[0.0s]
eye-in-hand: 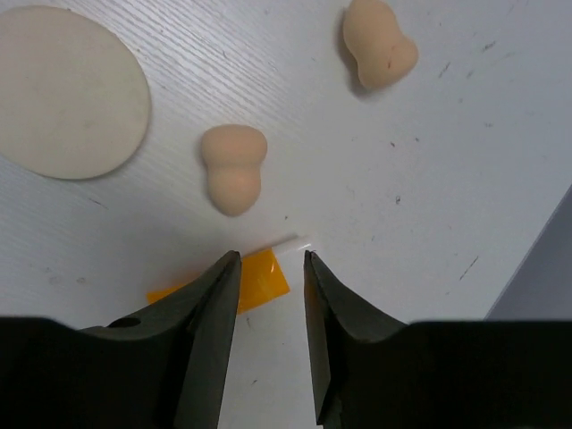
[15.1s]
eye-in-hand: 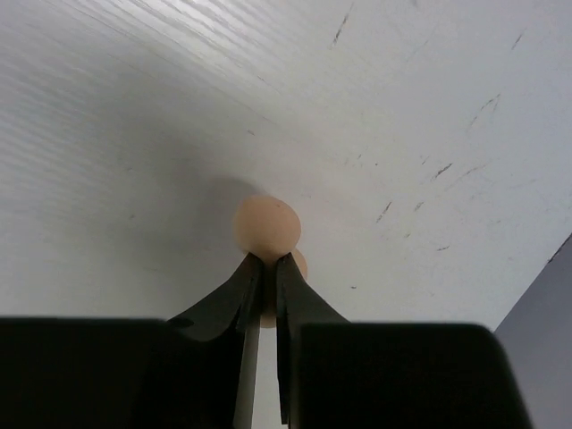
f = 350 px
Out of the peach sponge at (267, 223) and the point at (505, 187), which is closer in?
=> the peach sponge at (267, 223)
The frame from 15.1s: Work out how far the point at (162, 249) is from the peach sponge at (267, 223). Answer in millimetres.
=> roughly 65 millimetres
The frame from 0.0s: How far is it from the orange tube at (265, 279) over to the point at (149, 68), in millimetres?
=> roughly 148 millimetres
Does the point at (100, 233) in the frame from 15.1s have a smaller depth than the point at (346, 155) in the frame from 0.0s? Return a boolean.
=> true
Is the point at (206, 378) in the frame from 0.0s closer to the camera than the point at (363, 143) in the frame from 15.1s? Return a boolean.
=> true
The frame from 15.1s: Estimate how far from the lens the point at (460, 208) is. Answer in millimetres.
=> roughly 236 millimetres
